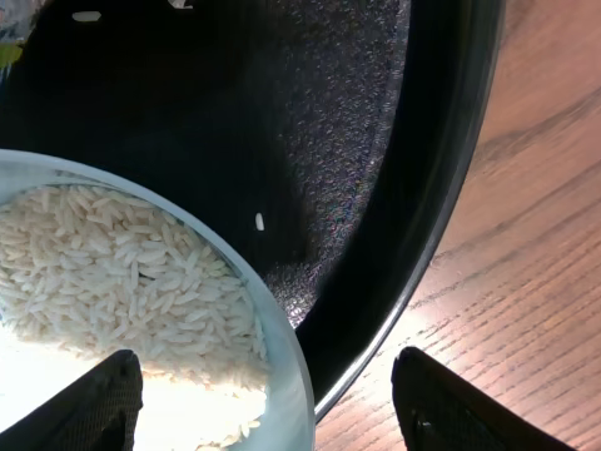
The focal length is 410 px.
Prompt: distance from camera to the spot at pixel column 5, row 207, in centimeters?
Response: Maybe 9.7 centimeters.

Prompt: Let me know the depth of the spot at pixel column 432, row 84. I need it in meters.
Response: Maybe 0.116 meters.

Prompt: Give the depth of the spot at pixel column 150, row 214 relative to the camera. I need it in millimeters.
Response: Somewhere near 96 millimeters.

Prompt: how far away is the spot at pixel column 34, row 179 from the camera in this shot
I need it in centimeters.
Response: Maybe 9.5 centimeters.

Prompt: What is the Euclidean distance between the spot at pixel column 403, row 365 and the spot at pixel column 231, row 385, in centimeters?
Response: ~4.4 centimeters

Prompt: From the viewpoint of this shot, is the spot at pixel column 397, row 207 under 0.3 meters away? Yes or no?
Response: Yes.

